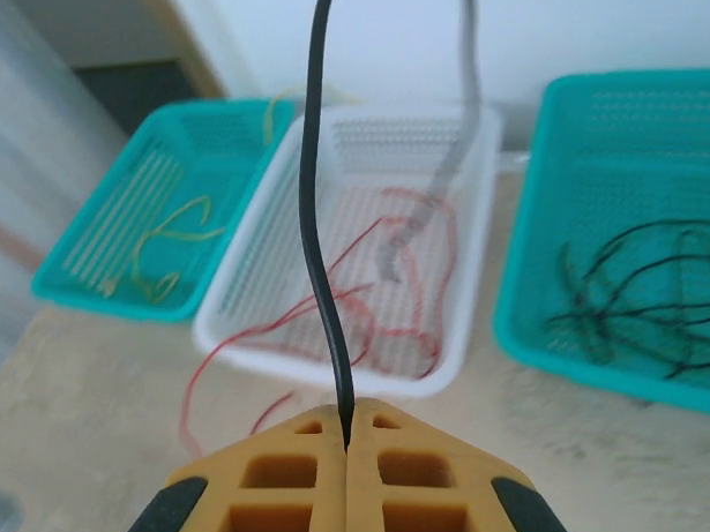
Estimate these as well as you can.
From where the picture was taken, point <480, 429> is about 431 millimeters away.
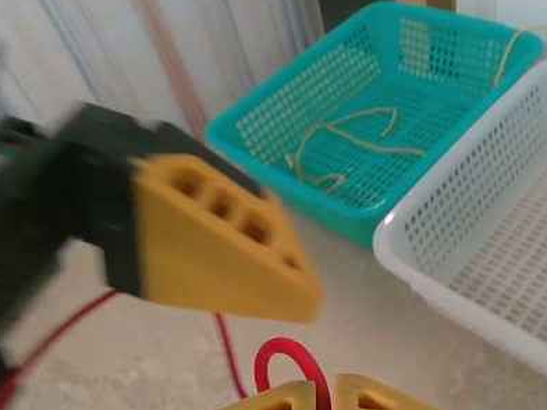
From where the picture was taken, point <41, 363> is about 617 millimeters away.
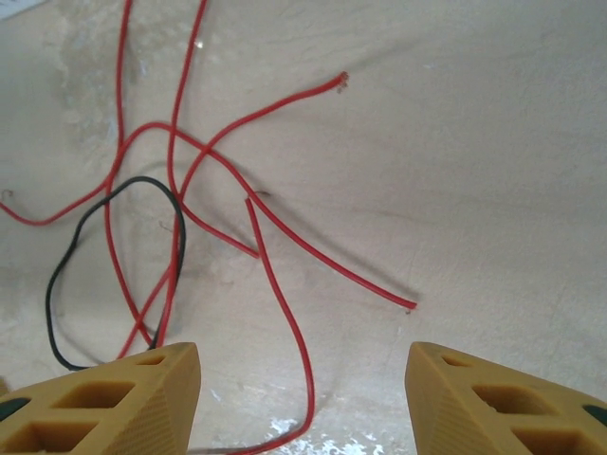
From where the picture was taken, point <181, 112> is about 220 millimeters away.
